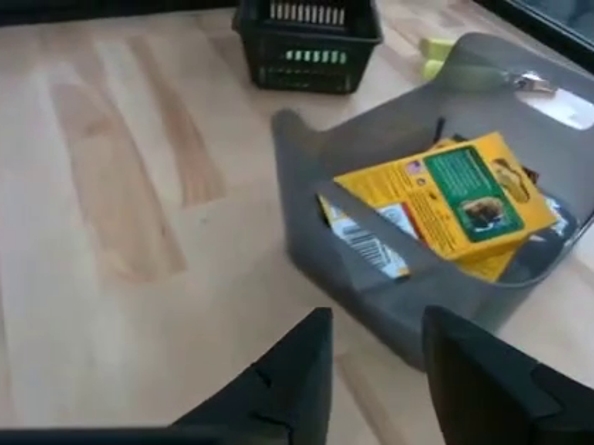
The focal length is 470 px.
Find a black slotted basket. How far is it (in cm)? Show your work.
Pixel: (309, 37)
Edge pixels: (245, 46), (374, 46)
Span in pixels = 374 - 245 = 129 px
Actual span ≈ 9.7 cm
Depth = focal length · actual span / span in pixels = 470 · 9.7 / 129 = 35.3 cm
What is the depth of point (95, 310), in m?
0.226
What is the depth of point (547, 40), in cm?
51.3
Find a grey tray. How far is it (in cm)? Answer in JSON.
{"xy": [587, 161], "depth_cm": 29.5}
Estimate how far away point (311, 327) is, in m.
0.094
